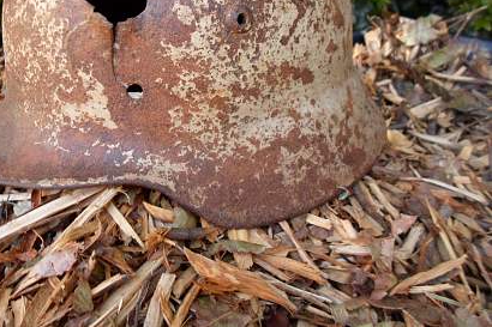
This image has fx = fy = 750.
The rusty steel helmet at pixel <180, 58> is how far from the spot at <71, 147> (inches)? Leave out the unit.
4.0
Along the viewing direction, how far away is the rusty steel helmet at pixel <180, 58> (inches)? Leave out the unit.
19.6
Measure the straight-line distance from the spot at <220, 8> to the spot at <259, 191>. Report lengths in inches. Leave out the unit.
5.1
I'd like the distance from the camera to the spot at <220, 8>. Report lengths in inches. Leave out the unit.
19.3
What's the camera depth reading for the spot at <71, 147> (inches)? Leave out the unit.
20.6
